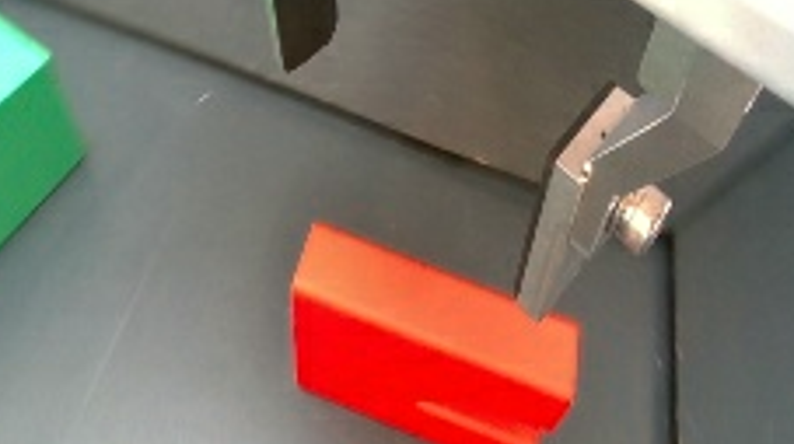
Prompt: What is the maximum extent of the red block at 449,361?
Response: 3.9 inches

